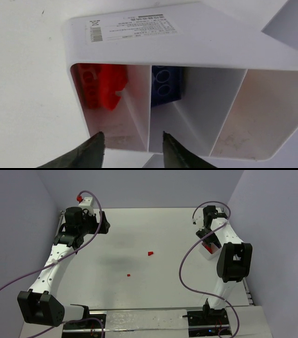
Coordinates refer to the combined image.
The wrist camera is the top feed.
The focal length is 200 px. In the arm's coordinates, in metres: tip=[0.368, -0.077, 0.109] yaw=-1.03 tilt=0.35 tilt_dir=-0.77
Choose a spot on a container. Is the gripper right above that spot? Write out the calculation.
Container: pixel (125, 27)
Going straight down, the gripper lands at: (115, 94)
Error right in the image ≈ 0.015 m
Error up in the image ≈ 0.058 m
Image right, in the arm's axes = (cos(yaw), sin(yaw)) = (cos(-1.03), sin(-1.03)) = (0.515, -0.857)
Image up, in the arm's axes = (-sin(yaw), cos(yaw)) = (0.857, 0.515)
Move = error right × image right + error up × image up = 0.015 × (0.515, -0.857) + 0.058 × (0.857, 0.515) = (0.057, 0.017) m
Target = tip + move = (0.368, -0.077) + (0.057, 0.017) = (0.425, -0.060) m
Distance to move = √(0.057² + 0.017²) = 0.059 m
Lined up (within 0.02 m)? 0.059 ≥ 0.02, so no
